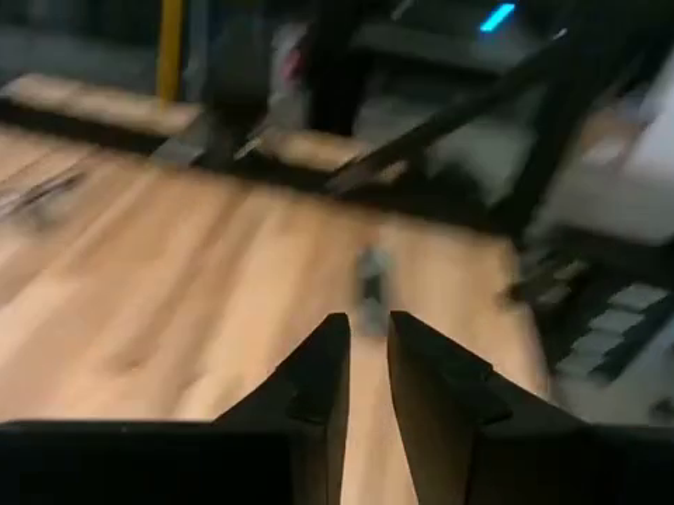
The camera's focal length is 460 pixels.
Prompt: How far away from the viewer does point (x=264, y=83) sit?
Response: 0.502 meters

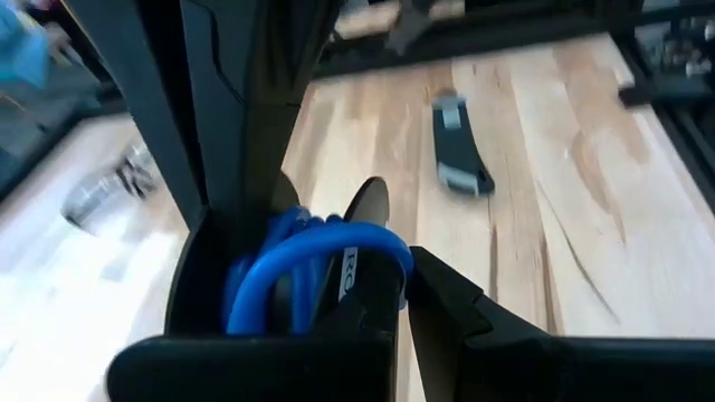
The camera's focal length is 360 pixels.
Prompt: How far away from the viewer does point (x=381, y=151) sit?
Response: 0.356 meters

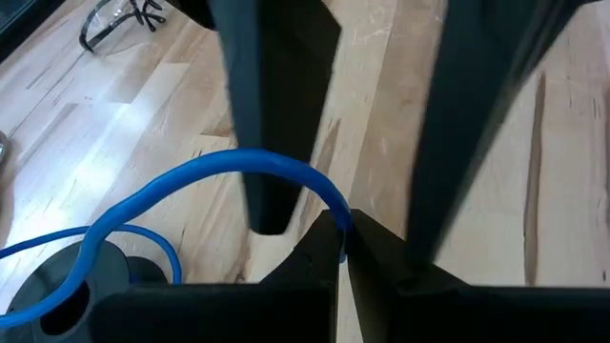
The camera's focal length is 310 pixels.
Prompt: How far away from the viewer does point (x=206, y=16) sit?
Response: 0.131 meters

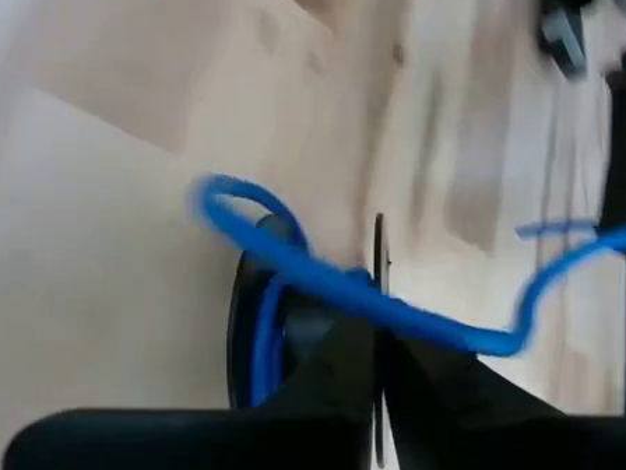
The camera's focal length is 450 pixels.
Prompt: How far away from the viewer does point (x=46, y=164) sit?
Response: 0.127 meters

